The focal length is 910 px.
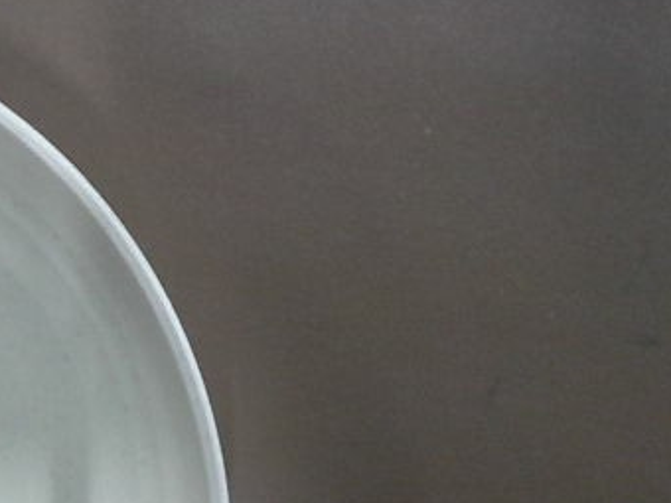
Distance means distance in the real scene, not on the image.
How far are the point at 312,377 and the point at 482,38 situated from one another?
8.3 cm

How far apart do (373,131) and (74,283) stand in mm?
72

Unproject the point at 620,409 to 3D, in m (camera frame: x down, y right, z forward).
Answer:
(0.033, 0.060, 0.207)

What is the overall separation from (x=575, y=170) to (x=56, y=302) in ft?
0.373

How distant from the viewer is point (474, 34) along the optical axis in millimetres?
199

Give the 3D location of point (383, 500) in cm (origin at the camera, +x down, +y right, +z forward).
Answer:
(5.3, 1.0, 20.6)

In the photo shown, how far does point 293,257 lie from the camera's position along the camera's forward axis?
20.1 cm

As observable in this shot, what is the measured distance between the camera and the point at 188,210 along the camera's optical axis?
0.652ft

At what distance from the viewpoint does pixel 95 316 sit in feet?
0.595

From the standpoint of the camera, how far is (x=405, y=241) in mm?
202

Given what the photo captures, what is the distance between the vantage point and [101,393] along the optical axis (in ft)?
0.609

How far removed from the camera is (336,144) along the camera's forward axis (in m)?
0.199

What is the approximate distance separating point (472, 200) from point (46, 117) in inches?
3.75

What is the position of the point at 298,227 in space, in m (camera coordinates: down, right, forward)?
(-0.005, -0.008, 0.200)

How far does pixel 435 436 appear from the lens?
8.08 inches

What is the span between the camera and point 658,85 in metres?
0.202

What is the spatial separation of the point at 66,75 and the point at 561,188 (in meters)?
0.111

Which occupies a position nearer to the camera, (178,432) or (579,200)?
(178,432)

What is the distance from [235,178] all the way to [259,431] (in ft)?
0.182

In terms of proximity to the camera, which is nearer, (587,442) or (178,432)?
(178,432)

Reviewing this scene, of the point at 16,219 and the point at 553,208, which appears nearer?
the point at 16,219
